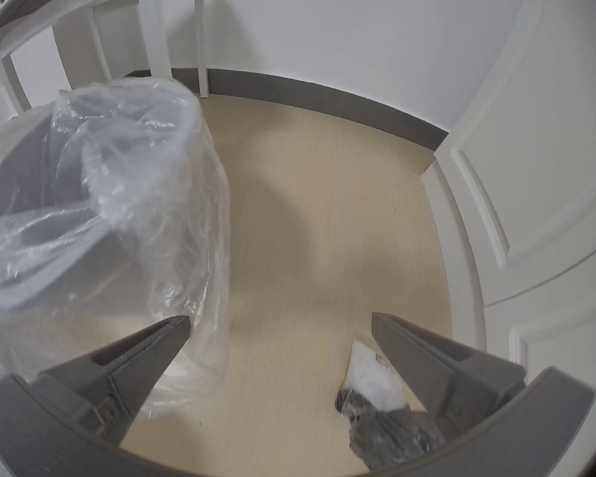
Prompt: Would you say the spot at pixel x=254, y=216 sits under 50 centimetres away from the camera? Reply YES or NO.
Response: YES

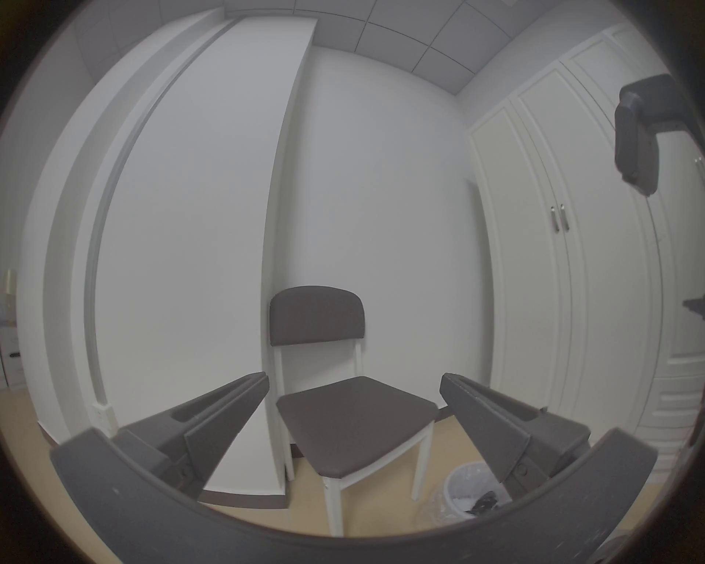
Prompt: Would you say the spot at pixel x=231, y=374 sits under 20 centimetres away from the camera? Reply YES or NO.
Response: NO

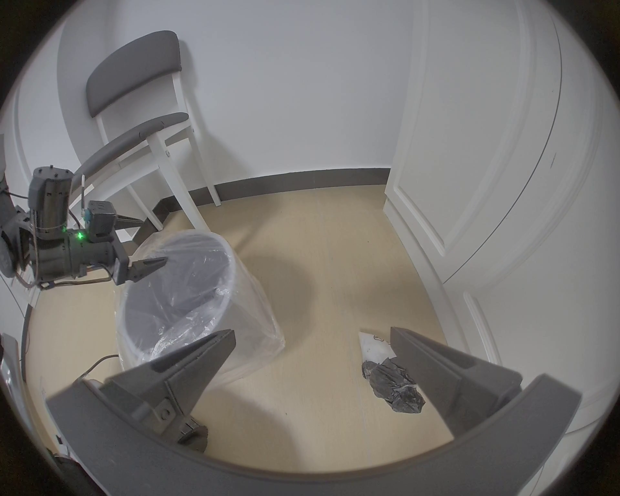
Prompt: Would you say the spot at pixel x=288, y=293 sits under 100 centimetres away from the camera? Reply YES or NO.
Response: YES

